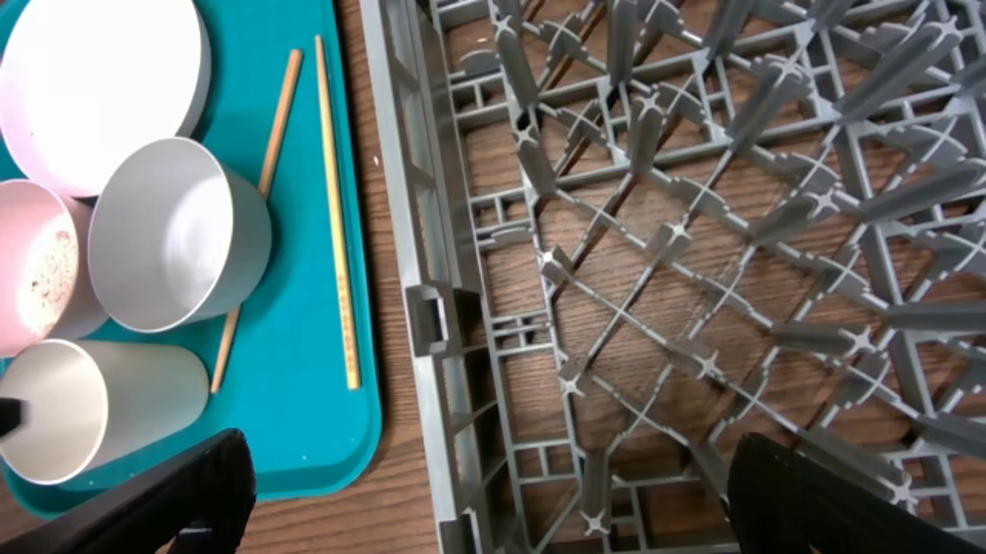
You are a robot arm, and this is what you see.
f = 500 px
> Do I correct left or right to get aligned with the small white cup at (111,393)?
left
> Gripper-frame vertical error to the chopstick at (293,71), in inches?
up 2.2 inches
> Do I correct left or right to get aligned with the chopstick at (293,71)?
left
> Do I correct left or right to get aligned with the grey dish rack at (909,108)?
right
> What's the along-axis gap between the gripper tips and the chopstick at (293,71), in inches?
11.6 inches
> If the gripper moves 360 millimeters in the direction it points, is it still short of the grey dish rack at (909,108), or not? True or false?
false
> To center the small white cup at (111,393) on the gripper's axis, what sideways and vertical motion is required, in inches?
left 7.8 inches; down 3.7 inches
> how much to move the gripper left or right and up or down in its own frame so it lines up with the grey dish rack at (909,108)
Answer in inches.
right 8.2 inches; up 1.8 inches
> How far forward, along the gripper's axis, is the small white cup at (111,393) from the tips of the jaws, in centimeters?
13.7 centimeters
